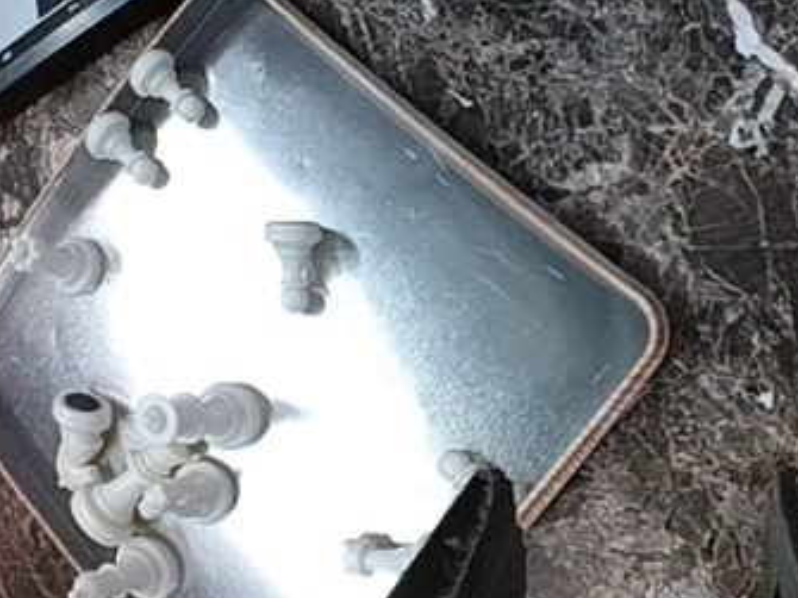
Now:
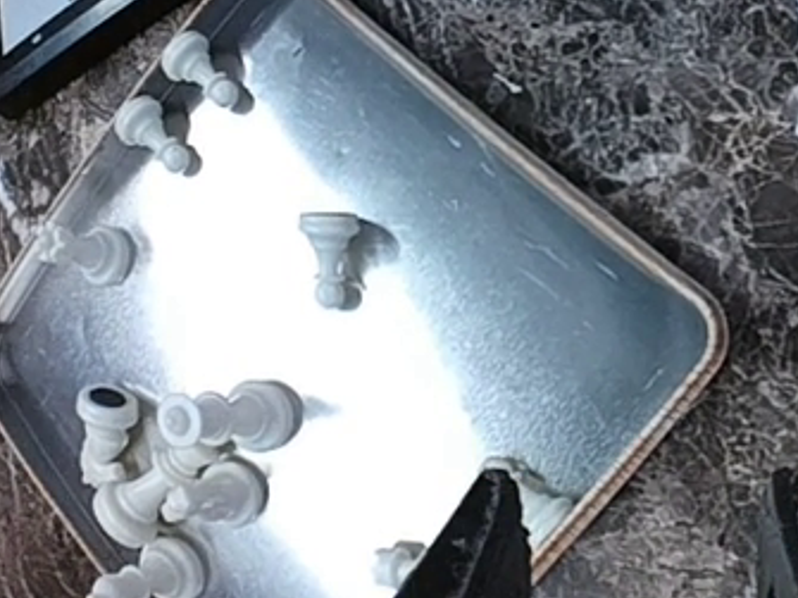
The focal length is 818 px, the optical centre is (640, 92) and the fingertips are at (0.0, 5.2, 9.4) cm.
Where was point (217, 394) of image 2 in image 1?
[191, 395]
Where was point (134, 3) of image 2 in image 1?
[102, 22]
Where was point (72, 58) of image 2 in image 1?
[41, 75]
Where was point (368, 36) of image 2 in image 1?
[327, 54]
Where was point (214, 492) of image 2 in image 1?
[188, 489]
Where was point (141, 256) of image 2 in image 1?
[112, 265]
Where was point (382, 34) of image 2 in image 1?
[340, 52]
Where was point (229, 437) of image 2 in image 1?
[202, 436]
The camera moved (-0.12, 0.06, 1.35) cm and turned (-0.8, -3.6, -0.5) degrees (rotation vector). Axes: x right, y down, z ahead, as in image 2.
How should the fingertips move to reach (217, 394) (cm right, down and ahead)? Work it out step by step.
Match in image 1: (191, 395)
Lens distortion: too large to triangulate
Estimated depth: about 17.9 cm
Right of the camera: about -10.7 cm
Down from the camera: about 7.7 cm
From the fingertips = (right, down, depth) - fingertips = (-10.7, 7.7, 17.9) - (0.0, 5.2, 9.4) = (-10.7, 2.5, 8.5) cm
Is that point where the fingertips would close? no
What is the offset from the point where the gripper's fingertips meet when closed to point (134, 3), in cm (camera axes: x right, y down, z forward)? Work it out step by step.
Match in image 1: (102, 22)
Lens distortion: too large to triangulate
Estimated depth: about 21.2 cm
Right of the camera: about -15.1 cm
Down from the camera: about -2.7 cm
From the fingertips = (right, down, depth) - fingertips = (-15.1, -2.7, 21.2) - (0.0, 5.2, 9.4) = (-15.1, -7.9, 11.8) cm
Is that point where the fingertips would close? no
